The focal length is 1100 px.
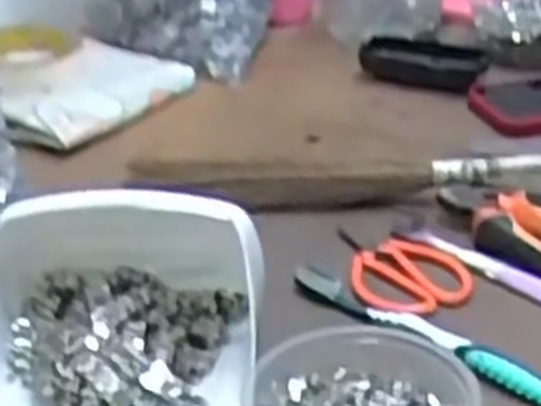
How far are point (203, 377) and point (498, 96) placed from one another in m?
0.48

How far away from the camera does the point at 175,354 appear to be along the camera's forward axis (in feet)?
1.92

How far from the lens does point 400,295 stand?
25.82 inches

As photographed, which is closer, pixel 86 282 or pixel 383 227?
pixel 86 282

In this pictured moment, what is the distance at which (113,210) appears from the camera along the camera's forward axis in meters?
0.58

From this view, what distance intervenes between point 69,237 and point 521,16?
540 millimetres

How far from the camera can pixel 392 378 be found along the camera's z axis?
0.54m

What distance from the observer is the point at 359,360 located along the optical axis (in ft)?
1.79

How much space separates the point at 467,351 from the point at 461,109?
1.203ft

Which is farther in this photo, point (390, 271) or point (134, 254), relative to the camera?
point (390, 271)

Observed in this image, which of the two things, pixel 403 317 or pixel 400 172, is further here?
pixel 400 172

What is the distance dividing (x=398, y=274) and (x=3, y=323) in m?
0.24

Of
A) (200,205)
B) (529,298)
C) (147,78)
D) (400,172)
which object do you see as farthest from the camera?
(147,78)

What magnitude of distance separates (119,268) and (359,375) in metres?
0.16

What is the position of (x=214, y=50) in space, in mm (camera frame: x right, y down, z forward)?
(-48, -132, 965)

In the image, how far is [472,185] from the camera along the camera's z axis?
0.75 metres

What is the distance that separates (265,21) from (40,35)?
0.20m

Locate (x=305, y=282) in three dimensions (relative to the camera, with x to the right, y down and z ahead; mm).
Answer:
(21, 48, 665)

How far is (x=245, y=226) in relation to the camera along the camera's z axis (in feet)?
1.89

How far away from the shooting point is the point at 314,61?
98.7cm

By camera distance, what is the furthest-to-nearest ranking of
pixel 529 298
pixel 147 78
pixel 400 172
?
pixel 147 78
pixel 400 172
pixel 529 298

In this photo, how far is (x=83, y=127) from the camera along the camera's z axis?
86.0cm

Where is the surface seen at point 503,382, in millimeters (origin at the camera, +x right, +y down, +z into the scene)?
(124, 95, 577)
